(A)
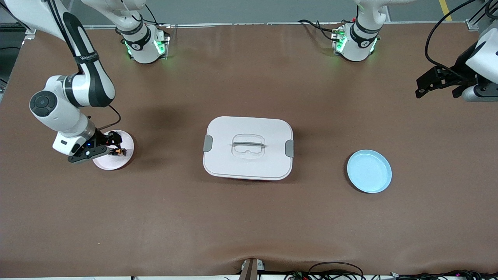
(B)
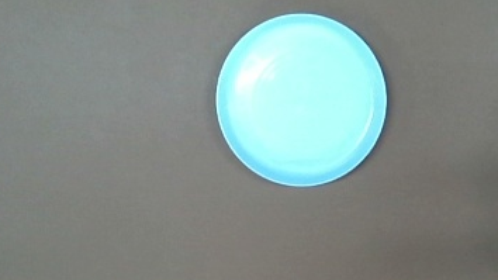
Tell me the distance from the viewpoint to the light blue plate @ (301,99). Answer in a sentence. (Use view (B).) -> The z-distance from the camera to the light blue plate @ (301,99) is 0.606 meters.
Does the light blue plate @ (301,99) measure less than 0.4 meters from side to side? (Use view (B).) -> yes
